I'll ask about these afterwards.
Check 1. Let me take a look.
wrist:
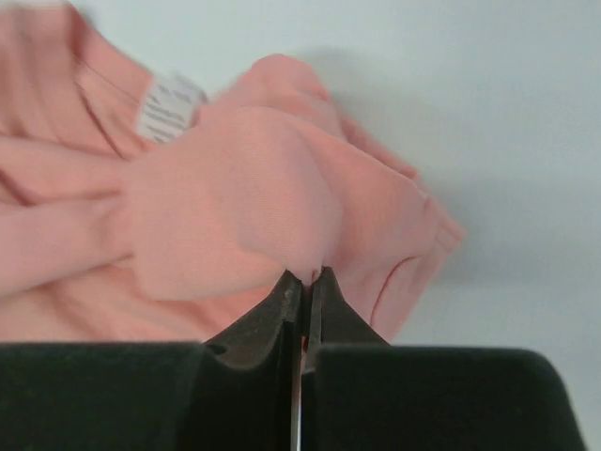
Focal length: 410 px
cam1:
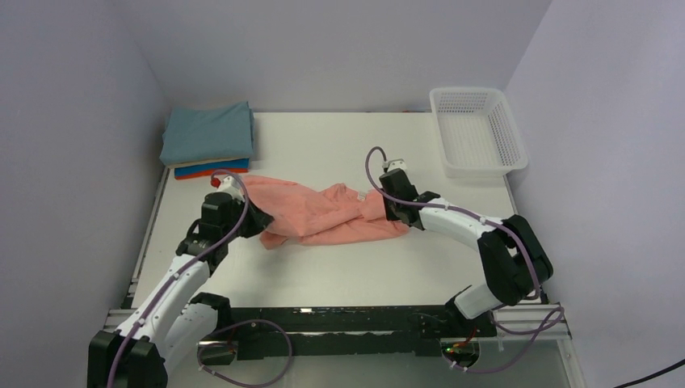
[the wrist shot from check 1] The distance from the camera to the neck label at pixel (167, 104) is 22.1 centimeters.
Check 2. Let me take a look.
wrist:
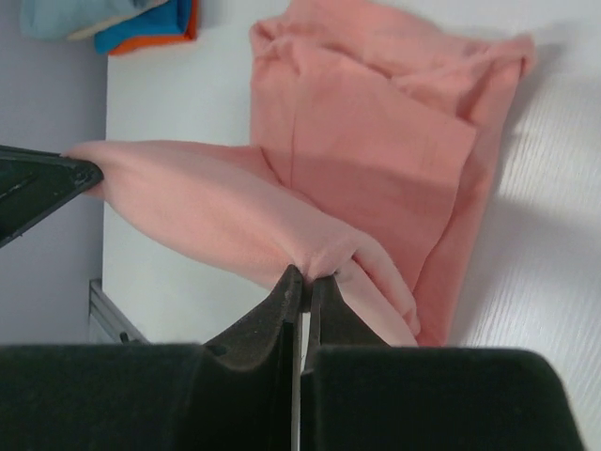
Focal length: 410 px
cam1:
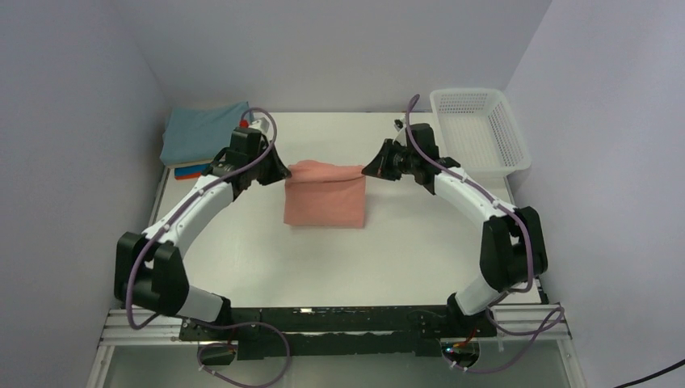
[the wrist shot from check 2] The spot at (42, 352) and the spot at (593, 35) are 26.4 centimeters apart.
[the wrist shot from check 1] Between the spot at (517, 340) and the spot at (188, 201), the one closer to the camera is the spot at (188, 201).
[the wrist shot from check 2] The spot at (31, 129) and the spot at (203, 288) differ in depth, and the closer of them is the spot at (203, 288).
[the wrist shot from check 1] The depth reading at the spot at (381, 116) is 22.4 centimeters.
